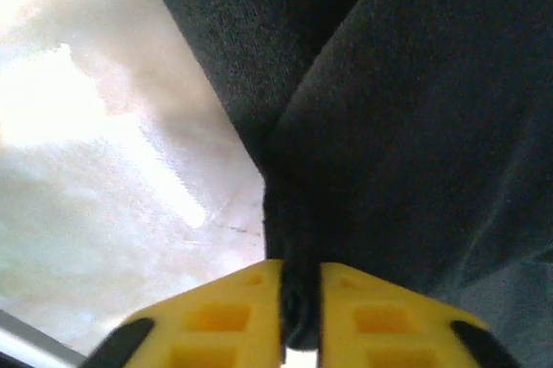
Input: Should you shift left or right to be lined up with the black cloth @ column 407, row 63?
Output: From what I can see, right.
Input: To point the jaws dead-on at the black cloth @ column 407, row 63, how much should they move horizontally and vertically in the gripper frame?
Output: It's 27 mm right and 47 mm up.
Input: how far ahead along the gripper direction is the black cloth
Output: 27 mm in the pointing direction.
